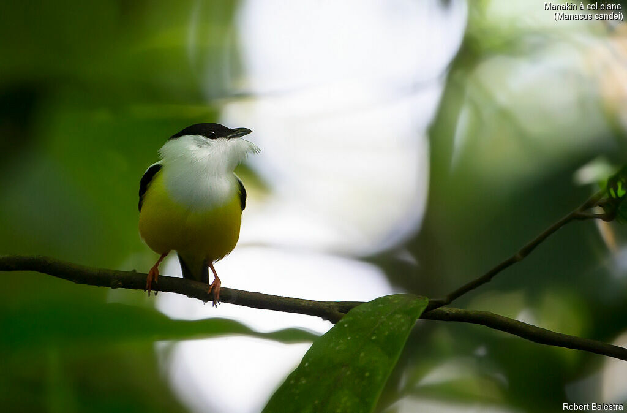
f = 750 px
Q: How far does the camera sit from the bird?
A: about 35.1 centimetres
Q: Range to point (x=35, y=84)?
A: about 45.0 centimetres
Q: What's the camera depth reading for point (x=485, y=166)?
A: about 49.2 centimetres
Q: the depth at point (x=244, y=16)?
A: about 47.9 centimetres
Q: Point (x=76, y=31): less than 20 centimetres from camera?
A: nope
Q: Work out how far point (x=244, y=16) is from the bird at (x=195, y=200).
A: about 17.4 centimetres
